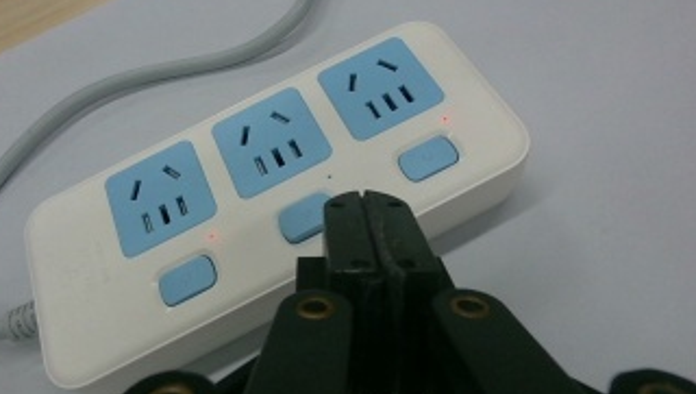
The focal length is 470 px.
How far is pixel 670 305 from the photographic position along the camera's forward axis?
0.494 feet

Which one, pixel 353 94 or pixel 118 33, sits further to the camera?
pixel 118 33

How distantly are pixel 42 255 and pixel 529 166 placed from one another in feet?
0.57

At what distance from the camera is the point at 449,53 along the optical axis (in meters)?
0.17

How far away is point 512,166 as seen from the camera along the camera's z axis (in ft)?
0.48

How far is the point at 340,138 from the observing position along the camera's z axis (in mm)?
157

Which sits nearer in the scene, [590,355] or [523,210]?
[590,355]

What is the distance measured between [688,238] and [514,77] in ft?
0.28

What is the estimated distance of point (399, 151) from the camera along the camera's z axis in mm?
152

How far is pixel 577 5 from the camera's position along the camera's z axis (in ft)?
0.68

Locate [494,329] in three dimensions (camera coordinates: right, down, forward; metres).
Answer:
(0.021, 0.019, 0.068)

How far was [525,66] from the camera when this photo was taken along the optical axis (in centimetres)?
19.7

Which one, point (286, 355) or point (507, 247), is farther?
point (507, 247)

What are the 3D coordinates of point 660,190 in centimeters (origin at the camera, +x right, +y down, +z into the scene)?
(10.7, -0.2, 16.7)

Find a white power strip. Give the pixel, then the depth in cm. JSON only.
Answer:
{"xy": [277, 199], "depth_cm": 15.0}

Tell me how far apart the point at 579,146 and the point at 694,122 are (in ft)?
0.14

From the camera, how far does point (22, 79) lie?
9.19 inches

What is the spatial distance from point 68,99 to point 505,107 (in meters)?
0.19
